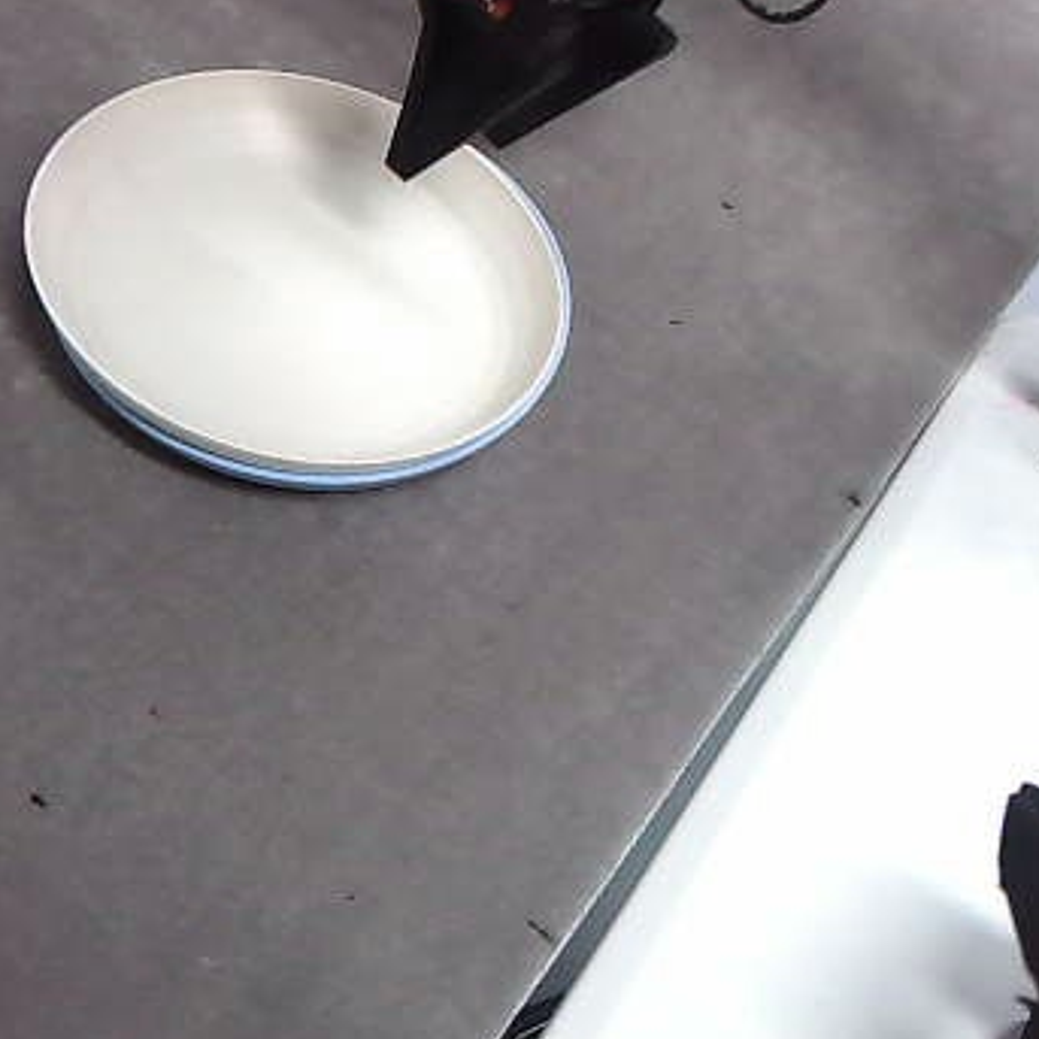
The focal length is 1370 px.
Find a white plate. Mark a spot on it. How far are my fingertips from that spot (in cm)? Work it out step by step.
Where the fingertips would meet: pixel (509, 828), depth ≈ 12.3 cm
White plate: pixel (289, 313), depth ≈ 53.5 cm
Ahead = object depth − fingertip depth = 53.5 − 12.3 = 41.2 cm
Right of the fingertips ≈ -8.2 cm
Down from the fingertips ≈ -10.2 cm
Total distance = √(ahead² + right² + down²) = √(41.2² + (-8.2)² + (-10.2)²) = 43.2 cm
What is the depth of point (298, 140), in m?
0.581
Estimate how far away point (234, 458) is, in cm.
48.4
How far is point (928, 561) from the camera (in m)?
0.534
